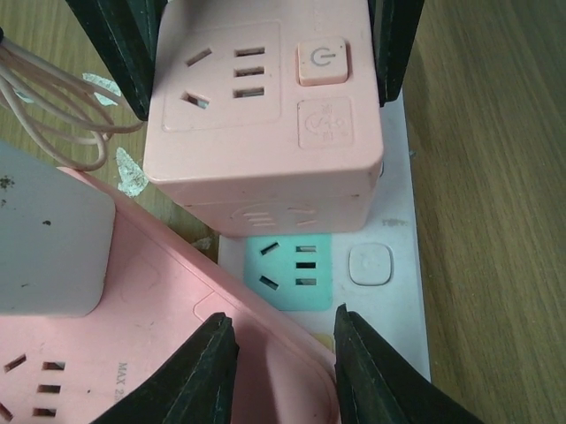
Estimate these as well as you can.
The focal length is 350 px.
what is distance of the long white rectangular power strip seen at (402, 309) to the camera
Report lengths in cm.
12.1 cm

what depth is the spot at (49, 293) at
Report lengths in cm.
9.3 cm

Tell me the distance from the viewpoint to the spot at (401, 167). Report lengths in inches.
5.4 in

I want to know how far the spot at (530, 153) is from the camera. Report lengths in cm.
16.3 cm

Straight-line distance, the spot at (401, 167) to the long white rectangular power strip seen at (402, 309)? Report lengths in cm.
5.5 cm

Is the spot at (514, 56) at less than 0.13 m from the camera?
No

